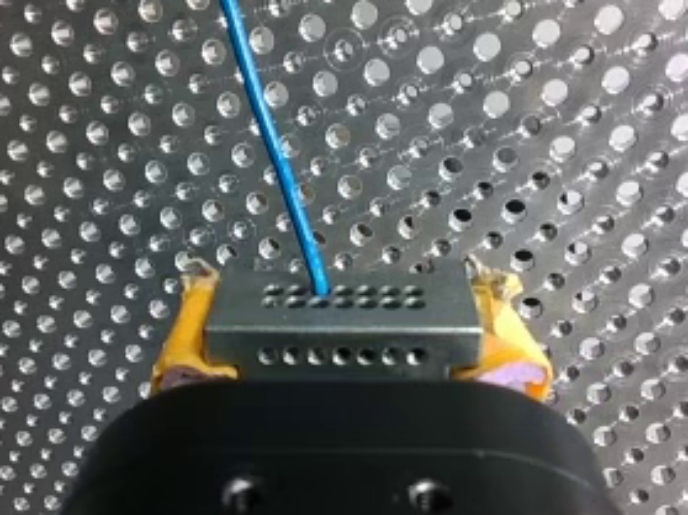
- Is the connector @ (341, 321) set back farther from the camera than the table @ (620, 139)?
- No.
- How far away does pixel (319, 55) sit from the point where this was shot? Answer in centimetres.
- 27.2 cm.
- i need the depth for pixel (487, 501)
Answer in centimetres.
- 7.2 cm.
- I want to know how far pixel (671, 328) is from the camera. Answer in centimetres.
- 28.0 cm.
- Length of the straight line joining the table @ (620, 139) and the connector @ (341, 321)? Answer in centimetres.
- 18.5 cm.
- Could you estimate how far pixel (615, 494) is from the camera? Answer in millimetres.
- 312 mm.
